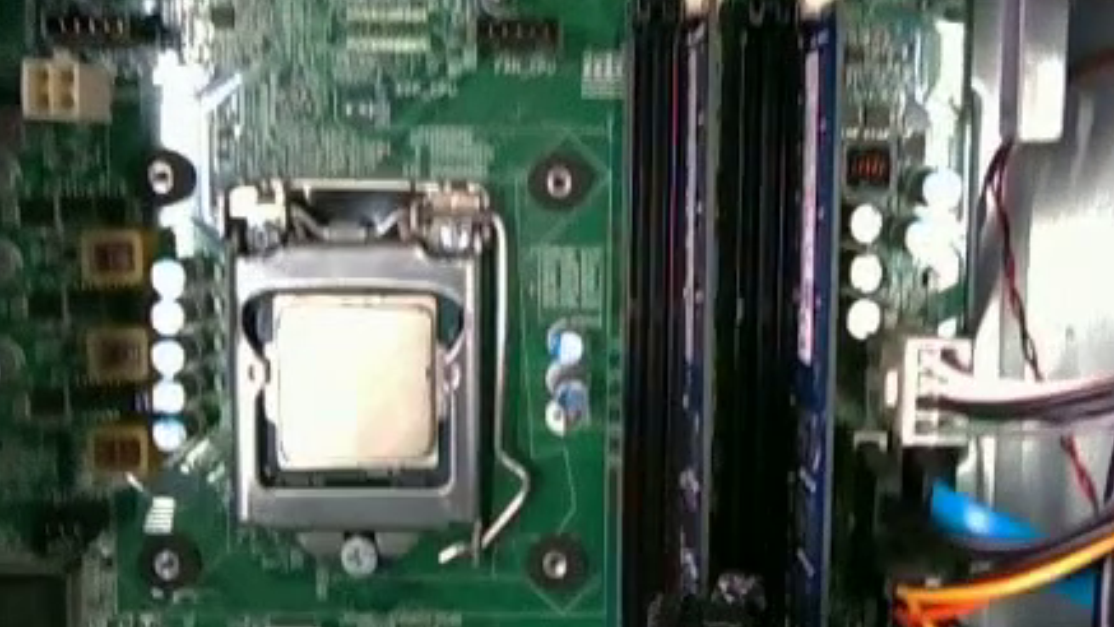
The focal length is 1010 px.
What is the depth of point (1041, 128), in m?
0.21
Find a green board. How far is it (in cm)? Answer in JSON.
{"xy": [416, 49], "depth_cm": 19.3}
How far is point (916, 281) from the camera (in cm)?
19.4
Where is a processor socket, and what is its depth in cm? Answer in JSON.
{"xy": [350, 383], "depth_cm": 19.0}
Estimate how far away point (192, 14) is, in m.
0.19
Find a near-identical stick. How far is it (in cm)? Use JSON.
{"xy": [819, 279], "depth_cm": 18.0}
